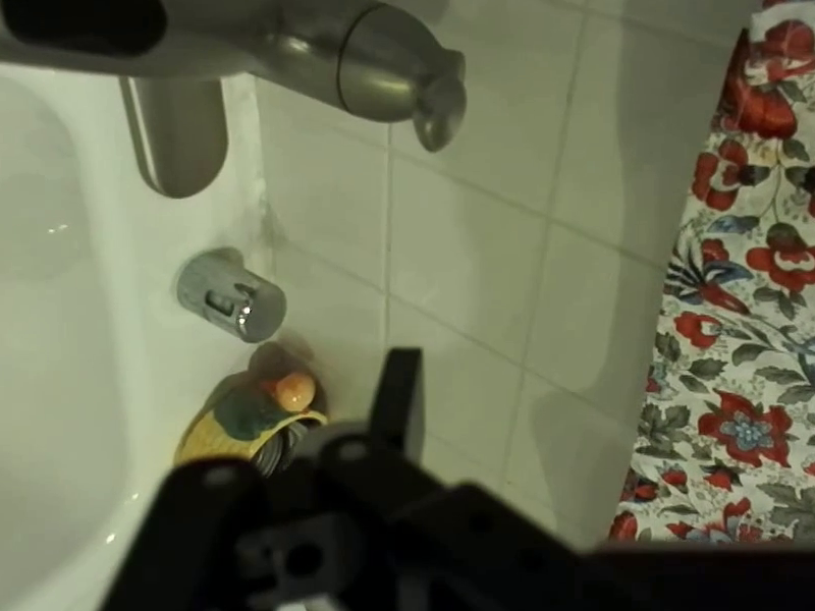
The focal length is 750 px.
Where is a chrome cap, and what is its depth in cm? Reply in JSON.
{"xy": [230, 296], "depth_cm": 48.1}
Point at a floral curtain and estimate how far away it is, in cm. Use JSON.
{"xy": [790, 265], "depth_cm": 25.2}
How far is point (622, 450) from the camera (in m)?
0.448
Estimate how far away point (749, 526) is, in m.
0.363
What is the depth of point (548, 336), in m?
0.441
